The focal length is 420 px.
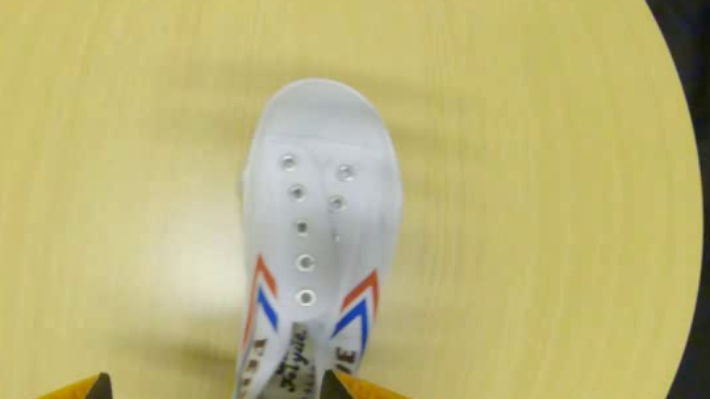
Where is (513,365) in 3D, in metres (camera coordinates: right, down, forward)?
(0.115, 0.122, 0.249)

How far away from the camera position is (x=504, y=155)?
28.1 centimetres

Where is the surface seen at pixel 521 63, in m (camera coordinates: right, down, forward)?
(0.140, -0.119, 0.304)

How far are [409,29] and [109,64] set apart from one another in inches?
8.67

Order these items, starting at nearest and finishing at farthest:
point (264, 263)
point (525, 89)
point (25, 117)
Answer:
point (264, 263) → point (25, 117) → point (525, 89)

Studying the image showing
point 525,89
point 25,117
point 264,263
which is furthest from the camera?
point 525,89

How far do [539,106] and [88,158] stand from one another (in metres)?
0.325

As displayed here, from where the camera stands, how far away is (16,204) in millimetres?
213

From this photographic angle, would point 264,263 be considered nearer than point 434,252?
Yes

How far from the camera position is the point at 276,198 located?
0.194 meters

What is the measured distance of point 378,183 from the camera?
0.208 meters

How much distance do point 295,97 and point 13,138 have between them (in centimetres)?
20.4

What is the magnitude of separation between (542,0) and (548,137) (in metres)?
0.163

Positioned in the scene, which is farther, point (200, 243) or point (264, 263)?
point (200, 243)

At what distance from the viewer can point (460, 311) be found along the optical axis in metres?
0.250

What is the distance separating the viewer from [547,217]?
0.278m

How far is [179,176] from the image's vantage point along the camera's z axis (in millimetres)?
240

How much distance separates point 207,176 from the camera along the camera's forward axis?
243 mm

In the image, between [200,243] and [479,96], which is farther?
[479,96]

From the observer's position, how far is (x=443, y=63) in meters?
0.290

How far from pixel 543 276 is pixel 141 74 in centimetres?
31.6

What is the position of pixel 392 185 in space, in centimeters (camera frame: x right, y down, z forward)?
(1.9, -0.8, 21.1)

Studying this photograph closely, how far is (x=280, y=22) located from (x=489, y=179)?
0.619ft
